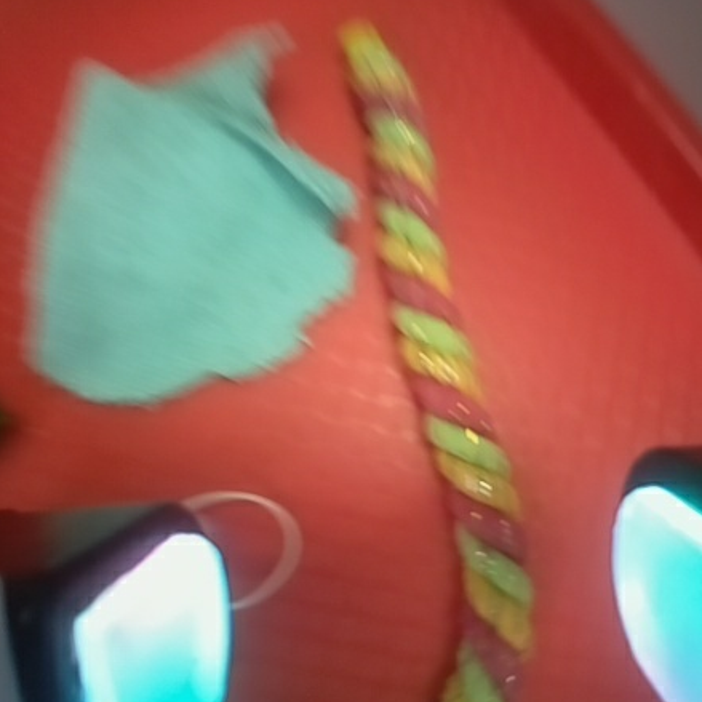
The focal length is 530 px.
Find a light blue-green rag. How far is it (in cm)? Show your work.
Position in the image: (187, 259)
Edge pixels: (36, 247), (349, 191)
Size in pixels = sqrt((349 - 36)**2 + (247 - 191)**2) = 318 px
True size ~ 8.4 cm
Distance from the camera = focal length * true size / size in pixels = 530 * 8.4 / 318 = 14.0 cm
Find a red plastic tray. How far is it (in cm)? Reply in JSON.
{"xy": [643, 315], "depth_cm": 16.1}
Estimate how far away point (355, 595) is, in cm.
13.5
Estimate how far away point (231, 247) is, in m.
0.145
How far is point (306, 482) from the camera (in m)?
0.141
